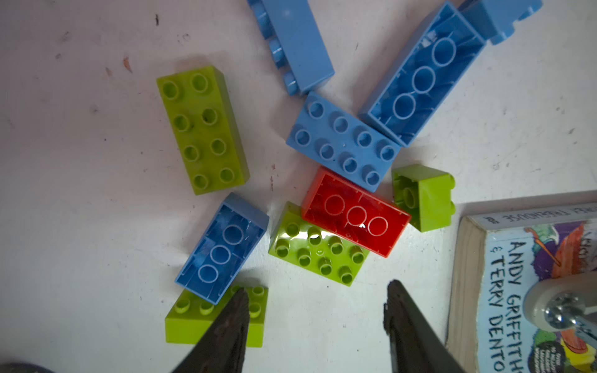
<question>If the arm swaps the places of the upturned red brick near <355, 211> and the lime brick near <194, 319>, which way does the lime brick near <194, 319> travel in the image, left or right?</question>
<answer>Right</answer>
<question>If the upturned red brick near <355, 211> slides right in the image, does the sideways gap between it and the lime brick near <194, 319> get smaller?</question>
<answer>No</answer>
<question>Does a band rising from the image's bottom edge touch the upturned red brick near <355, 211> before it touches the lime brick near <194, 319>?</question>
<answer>No</answer>
